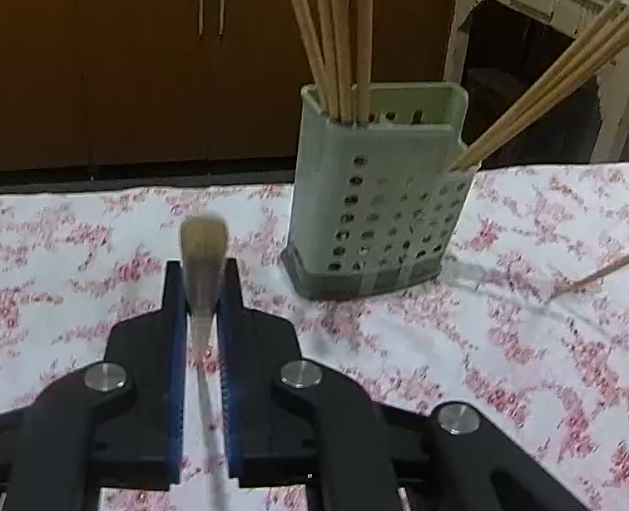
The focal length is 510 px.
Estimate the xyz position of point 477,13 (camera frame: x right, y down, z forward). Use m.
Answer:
(0.567, -0.745, 1.482)

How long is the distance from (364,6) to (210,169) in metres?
1.49

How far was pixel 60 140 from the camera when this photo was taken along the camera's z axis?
1391 millimetres

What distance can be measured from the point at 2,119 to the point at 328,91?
1399mm

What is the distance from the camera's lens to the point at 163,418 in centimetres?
7.4

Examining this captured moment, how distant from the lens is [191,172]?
5.316 ft

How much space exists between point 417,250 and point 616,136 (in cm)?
86.2

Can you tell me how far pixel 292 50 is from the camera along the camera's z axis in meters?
1.44

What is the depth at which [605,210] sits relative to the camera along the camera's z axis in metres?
0.55

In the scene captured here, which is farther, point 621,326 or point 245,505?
point 621,326

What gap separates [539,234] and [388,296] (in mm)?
204

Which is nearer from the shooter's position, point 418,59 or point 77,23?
point 77,23

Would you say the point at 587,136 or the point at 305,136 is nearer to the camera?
the point at 305,136

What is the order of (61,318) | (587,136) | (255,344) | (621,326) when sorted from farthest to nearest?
1. (587,136)
2. (621,326)
3. (61,318)
4. (255,344)

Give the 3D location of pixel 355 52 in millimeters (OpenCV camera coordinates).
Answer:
(24, -101, 246)

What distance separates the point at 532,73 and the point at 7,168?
1.78 m

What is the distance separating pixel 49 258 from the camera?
364 mm

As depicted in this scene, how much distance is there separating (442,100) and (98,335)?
303mm

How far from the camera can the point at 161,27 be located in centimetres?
126.9

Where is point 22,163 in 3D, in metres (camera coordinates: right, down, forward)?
(-0.912, -0.267, 1.398)

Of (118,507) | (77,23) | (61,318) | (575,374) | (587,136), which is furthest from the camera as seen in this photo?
(587,136)

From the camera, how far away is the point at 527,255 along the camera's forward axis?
0.46 metres

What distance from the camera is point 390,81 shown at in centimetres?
161.2
